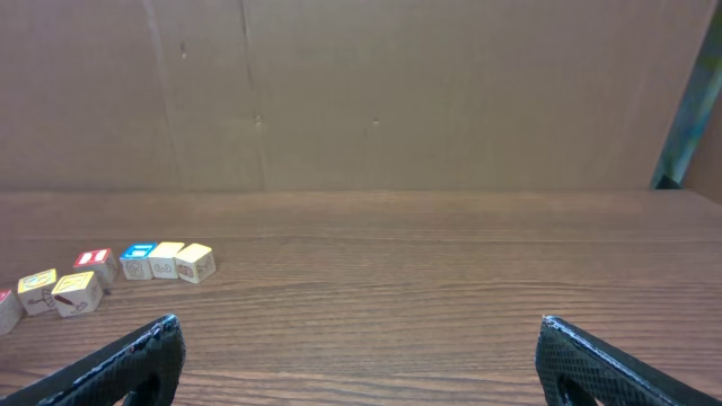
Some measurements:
How far away along the pointing direction is the pale block located at [79, 291] from the gripper fingertips? Still 21.3 centimeters.
How far is the wooden block located at [36, 285] from the end of the gripper fingers? Around 41.5 centimeters, I'd say.
Is the pale block located at [79, 291] on the left or right of the gripper as seen in the photo? The pale block located at [79, 291]? left.
